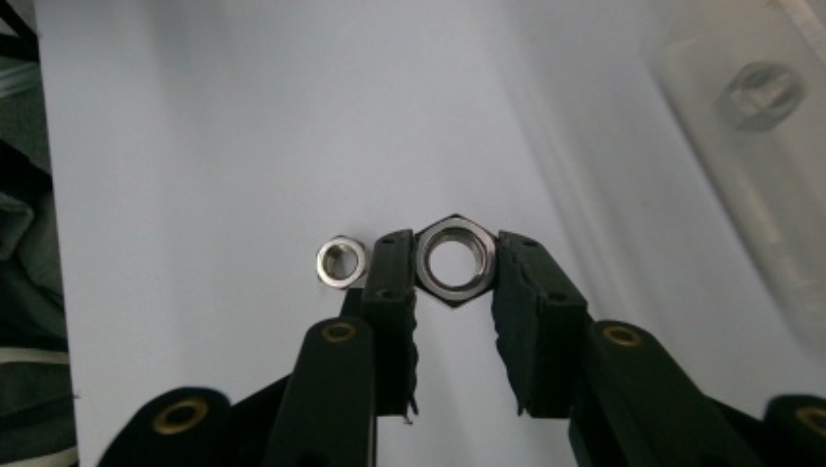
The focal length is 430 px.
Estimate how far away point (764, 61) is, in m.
0.183
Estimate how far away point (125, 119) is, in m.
0.220
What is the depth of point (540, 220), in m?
0.178
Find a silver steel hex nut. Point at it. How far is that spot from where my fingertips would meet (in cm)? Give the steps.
Where the fingertips would meet: pixel (445, 257), depth ≈ 11.2 cm
Silver steel hex nut: pixel (341, 246), depth ≈ 18.1 cm
Ahead = object depth − fingertip depth = 18.1 − 11.2 = 6.9 cm
Right of the fingertips ≈ -3.9 cm
Down from the fingertips ≈ -0.1 cm
Straight-line distance = √(ahead² + right² + down²) = √(6.9² + (-3.9)² + (-0.1)²) = 7.9 cm
